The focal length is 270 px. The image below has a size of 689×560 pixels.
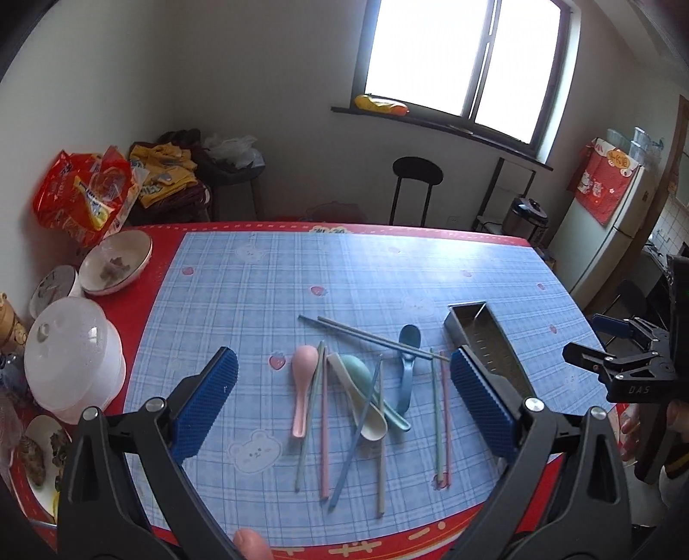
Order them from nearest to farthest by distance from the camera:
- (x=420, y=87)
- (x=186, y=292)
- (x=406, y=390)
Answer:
(x=406, y=390) < (x=186, y=292) < (x=420, y=87)

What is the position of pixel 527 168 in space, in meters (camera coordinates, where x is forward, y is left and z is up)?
(1.376, -1.242, 0.731)

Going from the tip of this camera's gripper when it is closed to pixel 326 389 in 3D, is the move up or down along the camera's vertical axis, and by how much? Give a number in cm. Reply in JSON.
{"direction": "down", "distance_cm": 12.3}

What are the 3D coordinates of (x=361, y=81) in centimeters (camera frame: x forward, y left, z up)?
(103.6, -7.9, 94.6)

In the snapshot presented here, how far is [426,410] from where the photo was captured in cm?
34.1

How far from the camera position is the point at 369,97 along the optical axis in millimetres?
1065

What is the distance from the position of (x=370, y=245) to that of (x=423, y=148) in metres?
0.938

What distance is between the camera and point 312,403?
1.075 ft

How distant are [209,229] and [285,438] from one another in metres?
0.501

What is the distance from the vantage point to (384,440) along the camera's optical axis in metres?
0.301

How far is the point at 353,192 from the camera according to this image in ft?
4.465

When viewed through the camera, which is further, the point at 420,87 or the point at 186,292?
the point at 420,87

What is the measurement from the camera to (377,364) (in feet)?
1.279

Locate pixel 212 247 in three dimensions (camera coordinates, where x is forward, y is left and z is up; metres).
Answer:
(0.530, 0.289, 0.063)

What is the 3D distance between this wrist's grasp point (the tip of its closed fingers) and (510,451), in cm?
9.2

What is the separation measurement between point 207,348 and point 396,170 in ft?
3.635

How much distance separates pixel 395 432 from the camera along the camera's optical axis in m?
0.313

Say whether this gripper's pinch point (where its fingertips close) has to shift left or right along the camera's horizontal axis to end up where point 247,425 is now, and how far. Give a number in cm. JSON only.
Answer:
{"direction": "left", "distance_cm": 12.7}

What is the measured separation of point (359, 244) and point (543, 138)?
1.834 metres

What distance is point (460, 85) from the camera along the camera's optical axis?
1113mm

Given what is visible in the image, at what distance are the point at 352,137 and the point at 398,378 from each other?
1140 millimetres

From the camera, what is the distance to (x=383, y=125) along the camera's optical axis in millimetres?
1134

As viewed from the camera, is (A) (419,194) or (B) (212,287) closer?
(B) (212,287)

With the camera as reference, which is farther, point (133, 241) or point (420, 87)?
point (420, 87)

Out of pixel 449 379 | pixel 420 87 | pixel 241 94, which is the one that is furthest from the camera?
pixel 420 87

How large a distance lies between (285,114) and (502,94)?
1.333 meters

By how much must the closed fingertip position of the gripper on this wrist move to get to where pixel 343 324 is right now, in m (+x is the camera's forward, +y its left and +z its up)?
(0.296, 0.002, -0.043)
